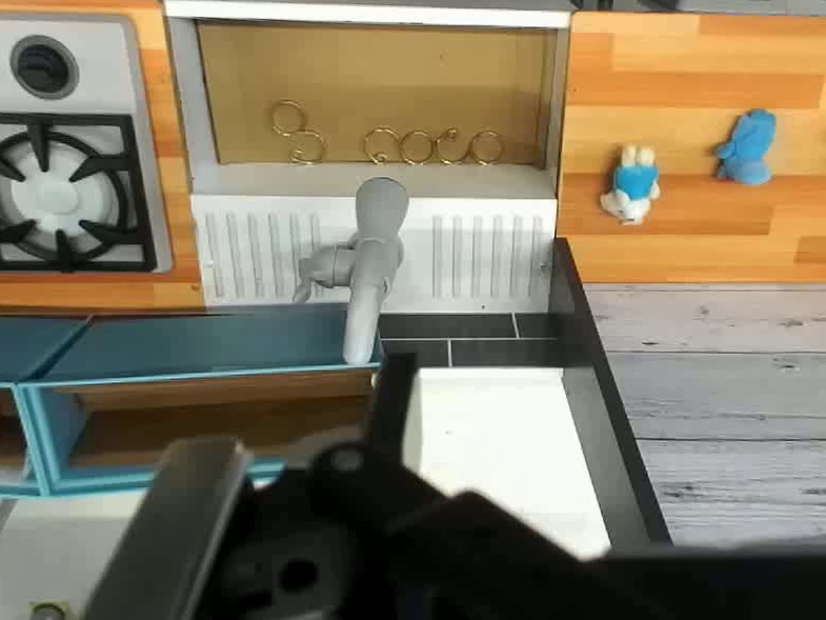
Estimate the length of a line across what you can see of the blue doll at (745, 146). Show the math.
True size ≈ 6.3 cm
Edge pixels: (741, 183), (749, 110)
Size in the image = √((749 − 741)² + (183 − 110)²) = 73 px
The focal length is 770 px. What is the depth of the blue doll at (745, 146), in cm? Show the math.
Distance = focal length × true size ÷ size in the image = 770 × 6.3 ÷ 73 = 66.5 cm
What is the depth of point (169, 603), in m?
0.08
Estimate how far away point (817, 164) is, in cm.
69.5
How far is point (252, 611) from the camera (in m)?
0.09
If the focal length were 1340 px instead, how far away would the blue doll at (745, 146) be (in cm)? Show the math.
Distance = focal length × true size ÷ size in the image = 1340 × 6.3 ÷ 73 = 115.6 cm
